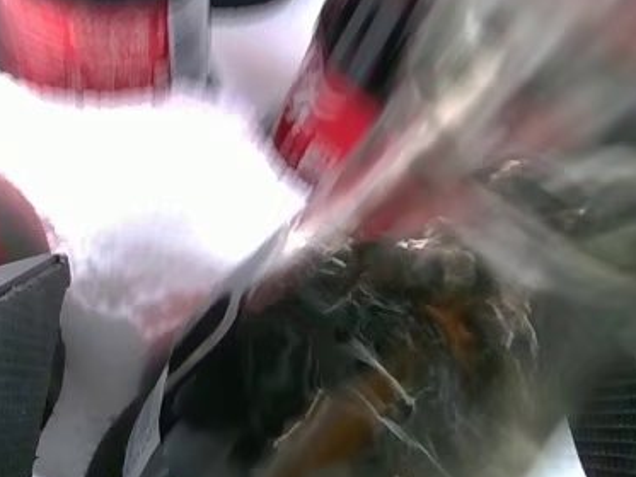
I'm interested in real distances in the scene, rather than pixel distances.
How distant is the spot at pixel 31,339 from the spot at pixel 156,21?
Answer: ~8.5 centimetres
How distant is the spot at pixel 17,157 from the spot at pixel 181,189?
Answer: ~3.5 centimetres
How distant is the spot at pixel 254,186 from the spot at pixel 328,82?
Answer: ~2.7 centimetres
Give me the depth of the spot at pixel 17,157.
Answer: That's 13.4 centimetres.
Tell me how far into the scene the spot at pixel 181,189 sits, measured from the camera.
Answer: Somewhere near 13.9 centimetres.
